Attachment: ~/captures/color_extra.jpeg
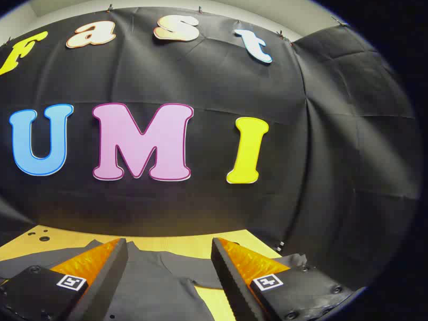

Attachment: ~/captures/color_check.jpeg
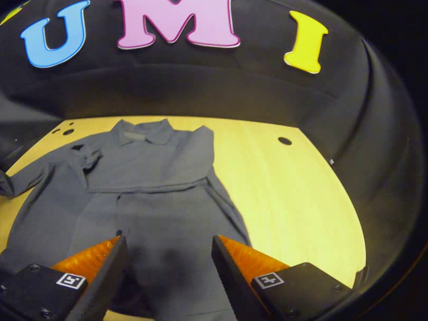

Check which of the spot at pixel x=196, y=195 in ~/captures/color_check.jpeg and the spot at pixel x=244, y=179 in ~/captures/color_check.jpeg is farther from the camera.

spot at pixel x=244, y=179 in ~/captures/color_check.jpeg

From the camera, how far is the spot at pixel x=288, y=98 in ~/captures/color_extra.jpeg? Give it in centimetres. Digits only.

76.2

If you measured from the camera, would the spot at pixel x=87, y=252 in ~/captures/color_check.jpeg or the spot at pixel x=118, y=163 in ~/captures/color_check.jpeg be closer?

spot at pixel x=87, y=252 in ~/captures/color_check.jpeg

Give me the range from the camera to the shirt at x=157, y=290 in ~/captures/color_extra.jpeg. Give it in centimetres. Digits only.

29.4

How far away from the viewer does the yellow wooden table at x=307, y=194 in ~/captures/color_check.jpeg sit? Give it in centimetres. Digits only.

38.5

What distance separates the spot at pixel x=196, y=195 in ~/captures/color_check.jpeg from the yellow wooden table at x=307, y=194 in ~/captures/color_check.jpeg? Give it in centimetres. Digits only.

28.7

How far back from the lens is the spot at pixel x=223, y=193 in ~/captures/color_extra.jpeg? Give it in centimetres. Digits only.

71.6

